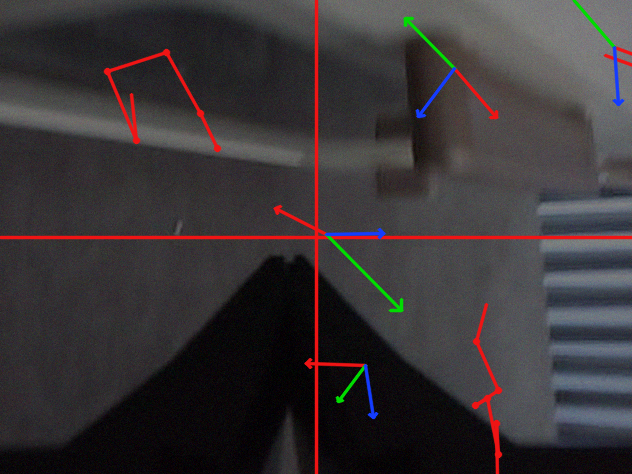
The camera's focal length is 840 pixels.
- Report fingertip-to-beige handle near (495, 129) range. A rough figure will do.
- 85 millimeters
